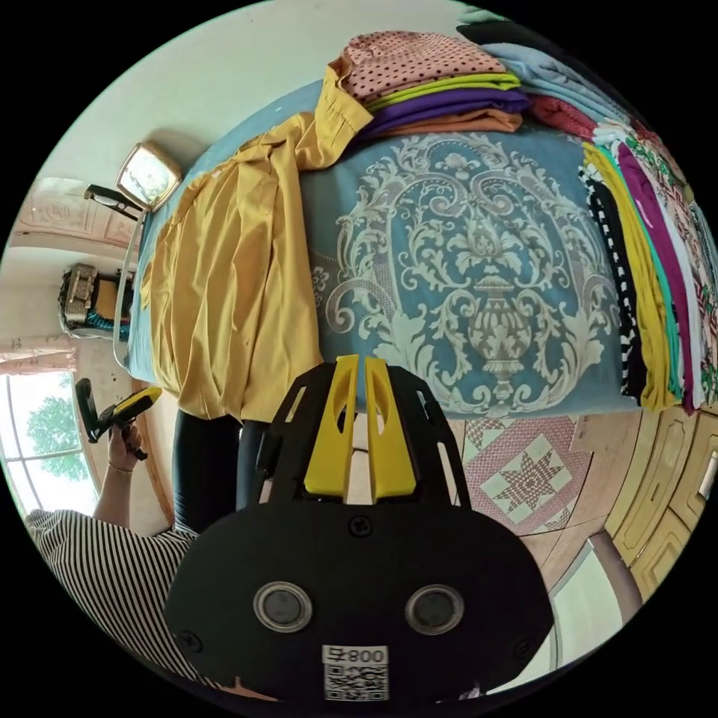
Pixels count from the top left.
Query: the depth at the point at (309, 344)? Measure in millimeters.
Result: 246 millimeters
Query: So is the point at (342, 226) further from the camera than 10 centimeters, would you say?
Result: yep
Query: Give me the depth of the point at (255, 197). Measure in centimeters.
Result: 26.8 centimeters
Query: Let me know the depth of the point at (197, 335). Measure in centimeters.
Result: 35.2 centimeters
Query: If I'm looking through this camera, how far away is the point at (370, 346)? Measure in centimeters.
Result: 23.2 centimeters
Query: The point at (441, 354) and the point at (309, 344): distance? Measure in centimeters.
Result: 15.1 centimeters
